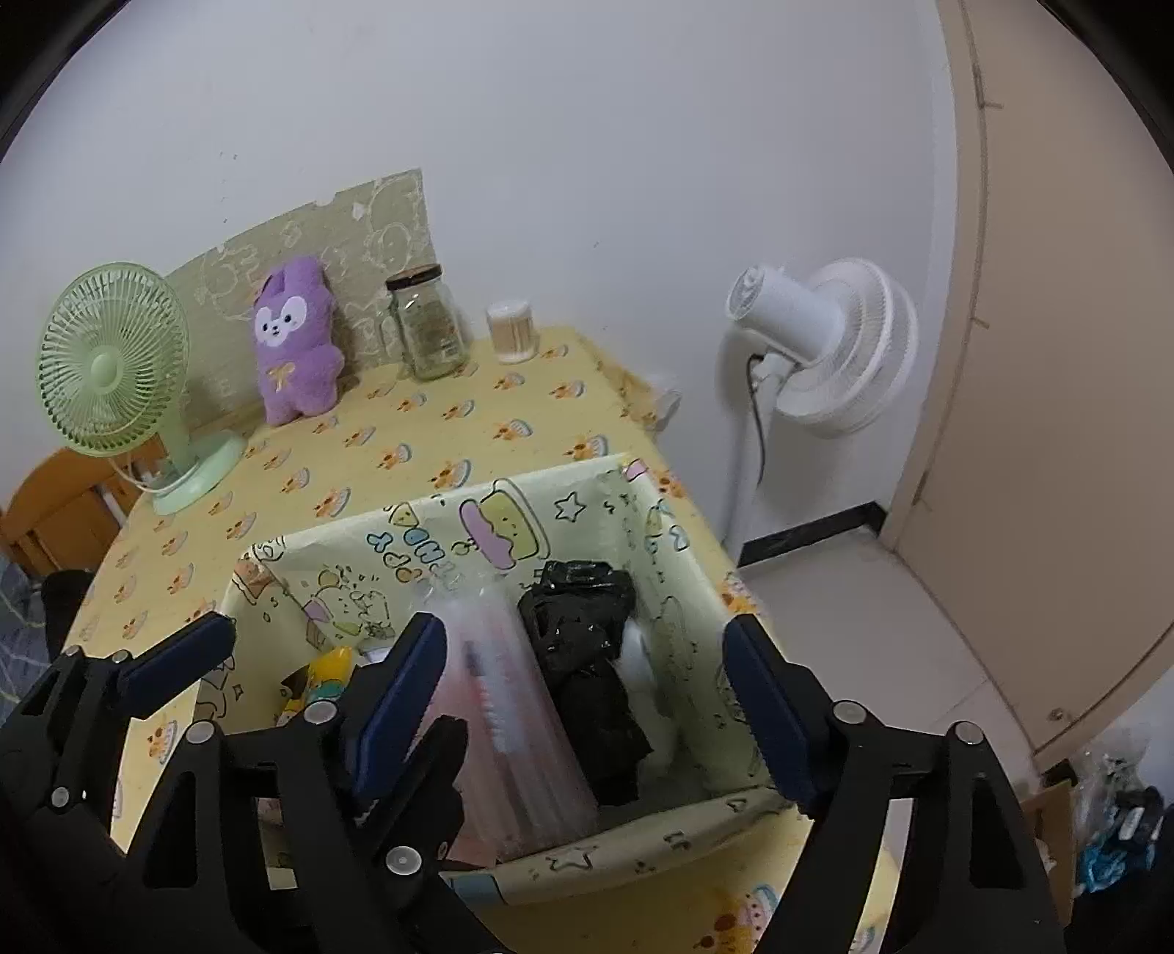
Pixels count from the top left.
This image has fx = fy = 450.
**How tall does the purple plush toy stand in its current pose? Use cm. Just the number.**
18.2

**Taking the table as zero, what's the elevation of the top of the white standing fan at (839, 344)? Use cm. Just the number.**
8.7

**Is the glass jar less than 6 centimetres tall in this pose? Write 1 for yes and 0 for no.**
0

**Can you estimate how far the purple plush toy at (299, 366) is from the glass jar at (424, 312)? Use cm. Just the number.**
17.9

